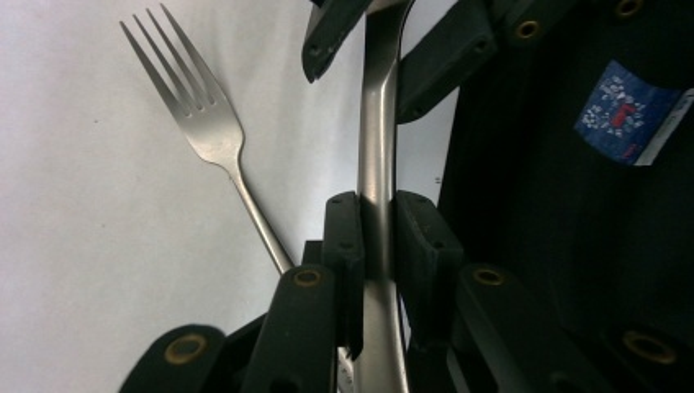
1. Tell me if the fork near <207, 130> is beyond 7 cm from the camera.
yes
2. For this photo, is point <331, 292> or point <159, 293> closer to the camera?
It looks like point <331, 292> is nearer.
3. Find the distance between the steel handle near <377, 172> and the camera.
Around 9.2 cm.
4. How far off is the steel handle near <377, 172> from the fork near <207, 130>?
About 9.6 cm.
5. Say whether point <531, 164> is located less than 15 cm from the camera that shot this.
no
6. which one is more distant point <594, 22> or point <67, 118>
That would be point <594, 22>.
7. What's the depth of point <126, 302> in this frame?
Approximately 15.1 cm.
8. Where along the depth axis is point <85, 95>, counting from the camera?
15.0 cm.
